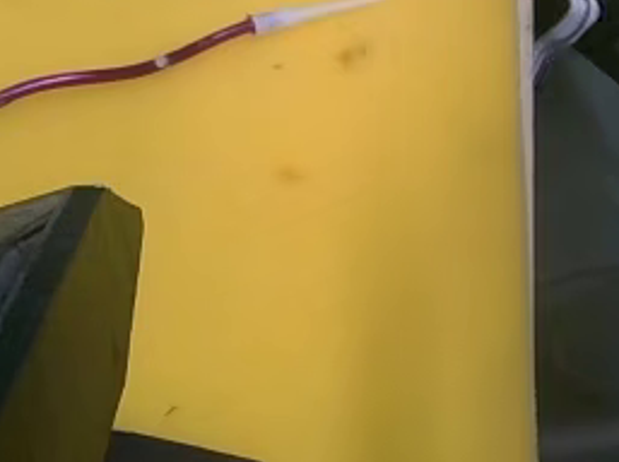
What's the distance to the surface at (85, 429) from the camera position?
(A) 5.0 inches
(B) 2.2 inches
(C) 1.4 inches
(D) 3.3 inches
(D) 3.3 inches
At what distance from the camera does the surface at (316, 147) appear?
(A) 17.4 inches
(B) 9.2 inches
(B) 9.2 inches
The surface at (80, 256) or the surface at (331, 229): which one is farther away from the camera?
(A) the surface at (331, 229)
(B) the surface at (80, 256)
(A) the surface at (331, 229)
distance from camera to the surface at (104, 8)?
(A) 9.6 inches
(B) 14.1 inches
(A) 9.6 inches
How far away does the surface at (333, 294) sit from the point where this was shot?
(A) 5.5 inches
(B) 12.4 inches
(C) 8.3 inches
(C) 8.3 inches
For this image, determine the depth of the surface at (102, 109).
(A) 30.2 inches
(B) 8.9 inches
(C) 16.4 inches
(D) 4.8 inches
(B) 8.9 inches
How far is the surface at (85, 429) to the surface at (316, 147)?
(A) 6.1 inches
(B) 3.4 inches
(C) 11.0 inches
(D) 19.7 inches
(A) 6.1 inches
